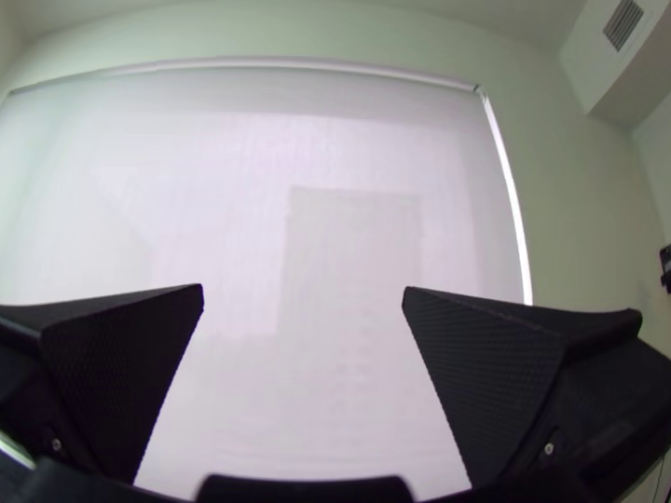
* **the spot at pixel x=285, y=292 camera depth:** 23.7 inches
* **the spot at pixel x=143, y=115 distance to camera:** 25.8 inches
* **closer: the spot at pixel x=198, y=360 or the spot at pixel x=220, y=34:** the spot at pixel x=198, y=360
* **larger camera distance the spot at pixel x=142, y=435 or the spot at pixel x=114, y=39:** the spot at pixel x=114, y=39
